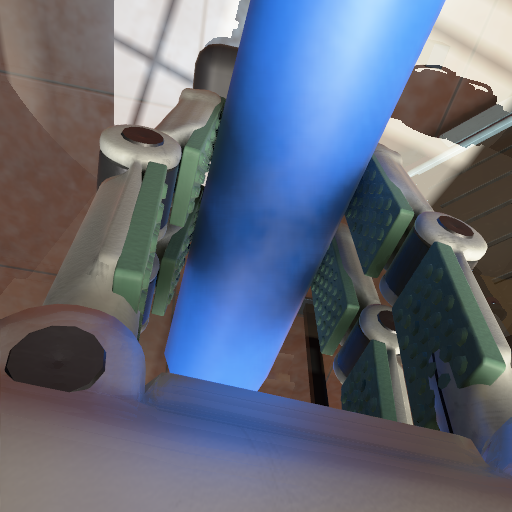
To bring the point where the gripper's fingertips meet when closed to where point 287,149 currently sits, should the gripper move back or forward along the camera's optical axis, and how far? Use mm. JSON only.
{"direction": "back", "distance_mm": 28}

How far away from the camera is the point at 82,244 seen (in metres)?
0.061

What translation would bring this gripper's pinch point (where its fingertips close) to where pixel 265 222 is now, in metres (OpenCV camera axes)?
(-0.002, 0.004, -0.016)

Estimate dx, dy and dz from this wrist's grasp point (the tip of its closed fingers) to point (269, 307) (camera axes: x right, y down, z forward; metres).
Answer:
(0.000, 0.029, 0.002)

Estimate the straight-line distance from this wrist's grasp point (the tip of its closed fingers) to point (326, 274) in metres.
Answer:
0.026

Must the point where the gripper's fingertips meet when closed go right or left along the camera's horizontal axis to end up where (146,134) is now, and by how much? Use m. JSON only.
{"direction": "left", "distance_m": 0.027}

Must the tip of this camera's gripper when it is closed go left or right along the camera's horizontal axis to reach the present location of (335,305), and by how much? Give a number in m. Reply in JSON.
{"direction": "right", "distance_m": 0.018}

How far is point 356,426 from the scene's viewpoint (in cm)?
4.6

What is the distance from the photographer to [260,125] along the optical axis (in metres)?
0.100

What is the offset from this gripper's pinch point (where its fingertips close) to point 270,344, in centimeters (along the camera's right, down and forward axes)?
(0.0, 4.3, 1.6)

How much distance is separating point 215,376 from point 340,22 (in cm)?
11.4

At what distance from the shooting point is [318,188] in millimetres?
107

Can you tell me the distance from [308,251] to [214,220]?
28 mm

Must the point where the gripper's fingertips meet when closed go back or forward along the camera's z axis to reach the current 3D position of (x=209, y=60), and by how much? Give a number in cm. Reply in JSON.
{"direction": "forward", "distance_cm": 11.6}

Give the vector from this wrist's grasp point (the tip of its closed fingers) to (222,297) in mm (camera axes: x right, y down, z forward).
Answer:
(-15, 25, 0)

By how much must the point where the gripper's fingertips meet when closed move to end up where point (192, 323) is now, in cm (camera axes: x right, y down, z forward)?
(-2.6, 3.5, 1.3)

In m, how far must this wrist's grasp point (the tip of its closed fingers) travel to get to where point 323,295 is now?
0.030

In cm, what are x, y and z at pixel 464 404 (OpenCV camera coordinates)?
(3.0, 2.1, 6.0)

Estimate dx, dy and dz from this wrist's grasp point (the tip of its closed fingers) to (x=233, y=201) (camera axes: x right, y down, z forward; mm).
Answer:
(-11, -2, -15)
